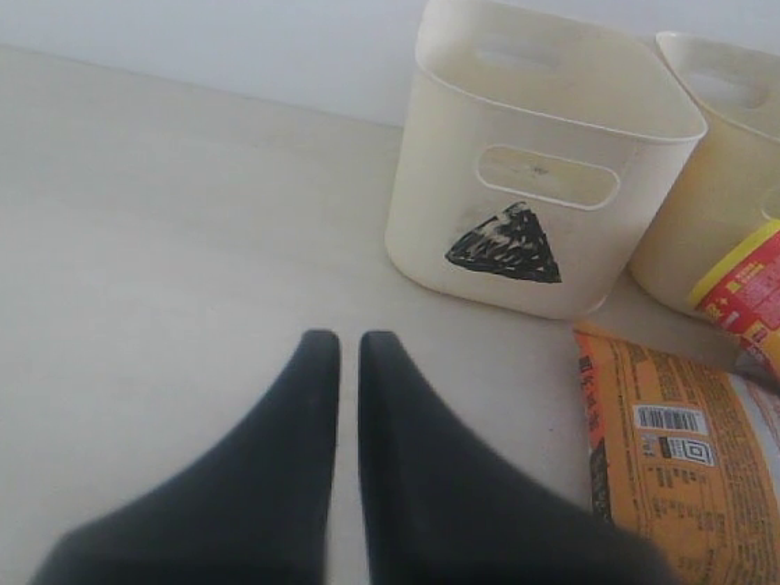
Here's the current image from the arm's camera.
(1) How broad is the square-marked bin located at <552, 133> (cm)?
Solution: My estimate is 16.0cm.
(2) How far off is the packet located at <701, 453> from the square-marked bin located at <552, 133> (cm)?
Solution: Around 17.3cm.
(3) Work out how far the packet located at <701, 453> is from the camera's viewpoint. (in cm)
Solution: About 32.5cm.
